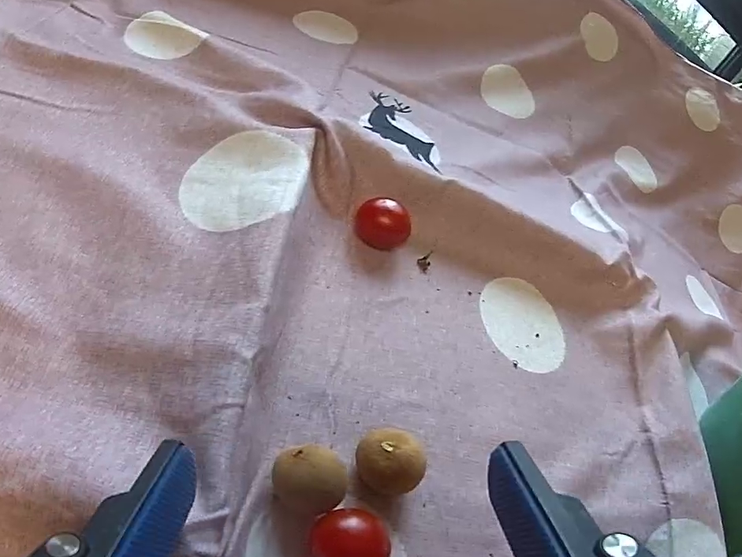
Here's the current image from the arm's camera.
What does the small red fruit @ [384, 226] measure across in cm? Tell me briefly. Best guess: 3.1 cm.
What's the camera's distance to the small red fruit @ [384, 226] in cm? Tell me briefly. Approximately 25.5 cm.
